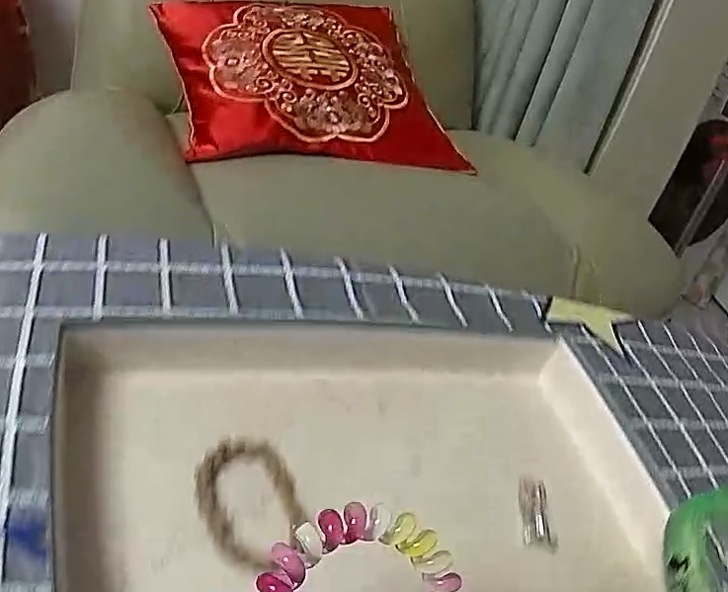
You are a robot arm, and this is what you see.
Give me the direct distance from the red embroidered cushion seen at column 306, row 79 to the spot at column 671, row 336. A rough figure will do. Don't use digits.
five hundred ninety-four millimetres
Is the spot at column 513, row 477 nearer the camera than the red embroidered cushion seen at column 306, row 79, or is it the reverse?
the spot at column 513, row 477
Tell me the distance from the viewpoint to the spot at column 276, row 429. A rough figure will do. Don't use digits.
two hundred seventy-seven millimetres
